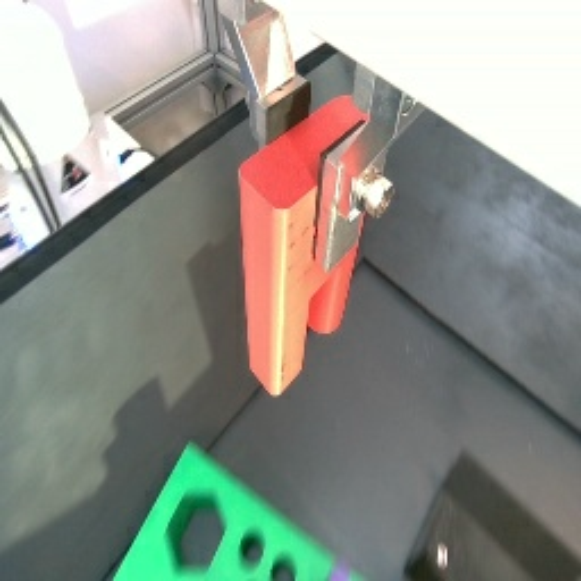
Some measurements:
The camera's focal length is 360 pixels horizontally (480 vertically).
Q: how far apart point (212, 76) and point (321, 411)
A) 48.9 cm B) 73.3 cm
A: B) 73.3 cm
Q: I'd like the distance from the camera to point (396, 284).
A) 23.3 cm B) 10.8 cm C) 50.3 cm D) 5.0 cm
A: C) 50.3 cm
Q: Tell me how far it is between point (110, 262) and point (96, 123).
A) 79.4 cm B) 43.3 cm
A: B) 43.3 cm
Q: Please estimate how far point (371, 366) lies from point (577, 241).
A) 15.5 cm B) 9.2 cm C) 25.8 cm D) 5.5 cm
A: C) 25.8 cm
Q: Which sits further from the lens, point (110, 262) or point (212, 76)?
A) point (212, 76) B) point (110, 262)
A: A) point (212, 76)
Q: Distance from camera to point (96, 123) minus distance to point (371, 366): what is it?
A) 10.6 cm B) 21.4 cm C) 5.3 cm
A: B) 21.4 cm
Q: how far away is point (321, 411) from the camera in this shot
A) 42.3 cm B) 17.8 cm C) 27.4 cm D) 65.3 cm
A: A) 42.3 cm
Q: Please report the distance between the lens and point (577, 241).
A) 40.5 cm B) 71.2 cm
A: A) 40.5 cm
